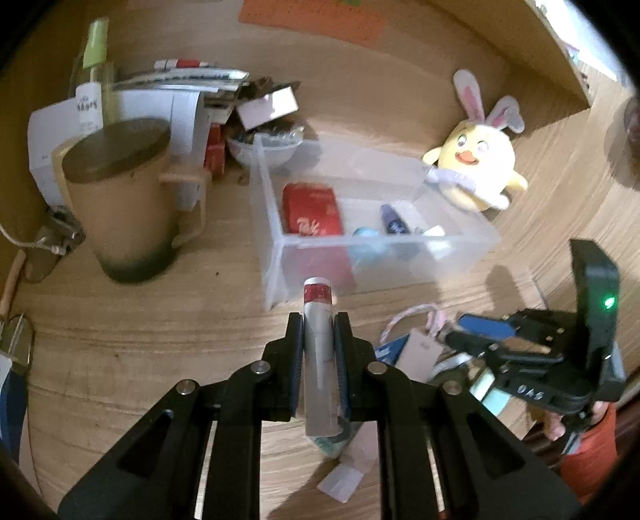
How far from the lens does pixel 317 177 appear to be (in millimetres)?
293

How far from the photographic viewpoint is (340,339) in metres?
0.095

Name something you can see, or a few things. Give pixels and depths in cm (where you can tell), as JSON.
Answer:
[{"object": "red cap", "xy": [318, 292], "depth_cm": 12.7}, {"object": "clear plastic bin", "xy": [272, 240]}, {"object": "brown lidded mug", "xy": [120, 200], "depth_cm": 11.3}]

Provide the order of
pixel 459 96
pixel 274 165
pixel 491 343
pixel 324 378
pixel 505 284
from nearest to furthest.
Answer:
pixel 324 378
pixel 491 343
pixel 274 165
pixel 505 284
pixel 459 96

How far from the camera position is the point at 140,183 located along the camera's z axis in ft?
0.386

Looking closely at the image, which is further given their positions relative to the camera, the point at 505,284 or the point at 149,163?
the point at 505,284

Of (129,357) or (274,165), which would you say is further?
(274,165)

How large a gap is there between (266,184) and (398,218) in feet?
0.563

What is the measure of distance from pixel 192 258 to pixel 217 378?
4.43 inches

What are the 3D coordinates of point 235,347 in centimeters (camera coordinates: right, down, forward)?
(-6.1, 6.5, 16.4)

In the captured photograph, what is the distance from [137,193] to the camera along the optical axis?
4.73 inches

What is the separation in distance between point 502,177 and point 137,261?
518 mm

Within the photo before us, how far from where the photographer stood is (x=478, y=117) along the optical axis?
1.127 feet

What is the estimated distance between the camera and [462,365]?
0.185 meters

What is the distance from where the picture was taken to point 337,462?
122 mm

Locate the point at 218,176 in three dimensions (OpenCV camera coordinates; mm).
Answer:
(-134, -109, 293)

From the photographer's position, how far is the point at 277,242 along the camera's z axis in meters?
0.136

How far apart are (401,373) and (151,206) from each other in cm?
17.3
